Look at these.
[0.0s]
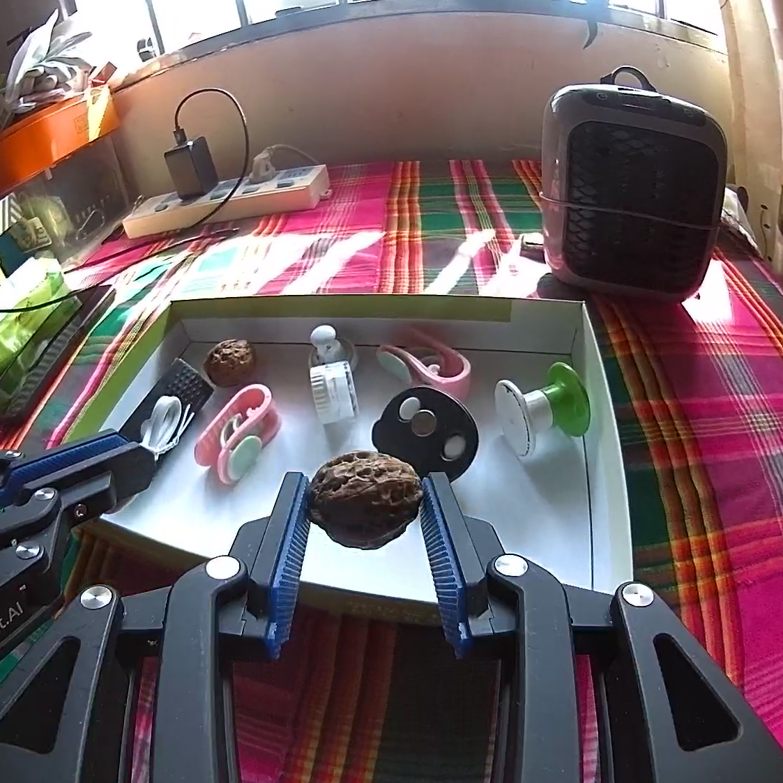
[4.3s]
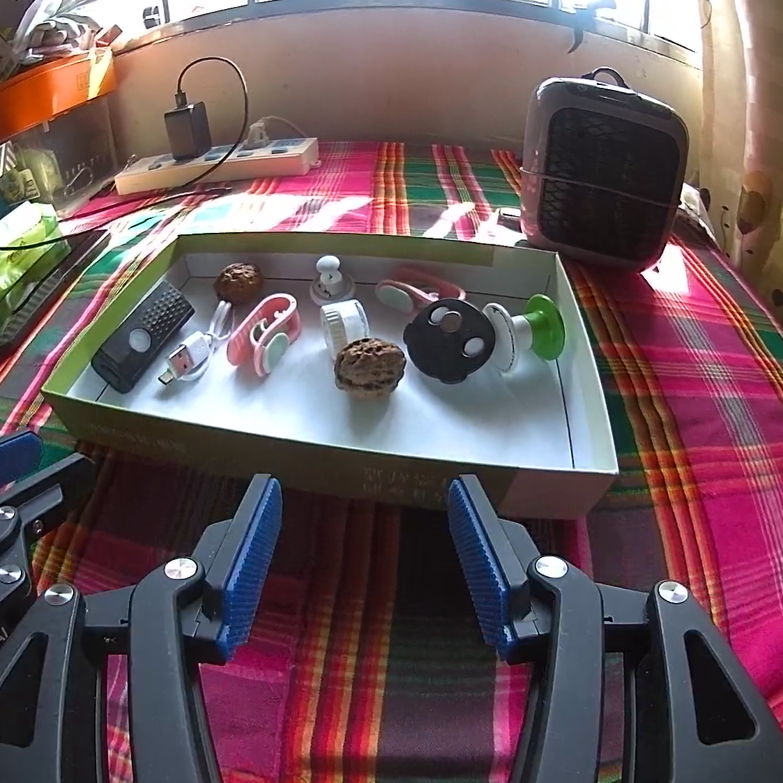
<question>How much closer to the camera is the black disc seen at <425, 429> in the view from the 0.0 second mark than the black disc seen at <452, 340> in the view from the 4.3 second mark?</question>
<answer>0.026 meters</answer>
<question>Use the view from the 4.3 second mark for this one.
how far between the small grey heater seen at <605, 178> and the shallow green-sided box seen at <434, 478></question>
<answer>0.232 meters</answer>
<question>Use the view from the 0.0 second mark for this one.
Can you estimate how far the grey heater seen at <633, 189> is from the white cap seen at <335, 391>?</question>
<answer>0.198 meters</answer>
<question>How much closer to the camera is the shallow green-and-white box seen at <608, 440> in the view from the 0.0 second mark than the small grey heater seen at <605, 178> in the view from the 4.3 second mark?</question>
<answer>0.087 meters</answer>
